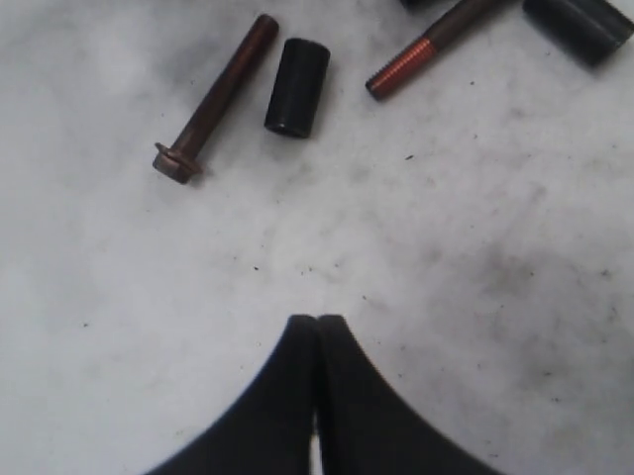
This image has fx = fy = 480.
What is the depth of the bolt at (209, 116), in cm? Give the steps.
True span ≈ 7.2 cm
Opposite edges: (164, 174), (277, 33)
Span in pixels = √((277 − 164)² + (174 − 33)²) = 181 px
Distance from the camera = focal length × true span / span in pixels = 480 × 7.2 / 181 = 19.1 cm
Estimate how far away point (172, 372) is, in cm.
19.2
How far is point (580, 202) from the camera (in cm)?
17.0
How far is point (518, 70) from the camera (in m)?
0.177
